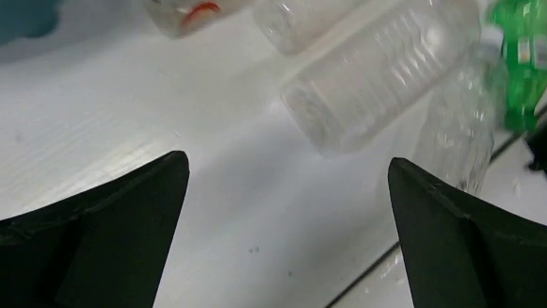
Input: Hit the green bottle at <523, 15> from its left side, as seen in the image: would it move toward the picture's middle?
A: no
B: yes
Output: A: no
Input: Would a gripper entering from the right border of the photo reach the green bottle at <523, 15> sooner than one entering from the left border?
A: no
B: yes
Output: B: yes
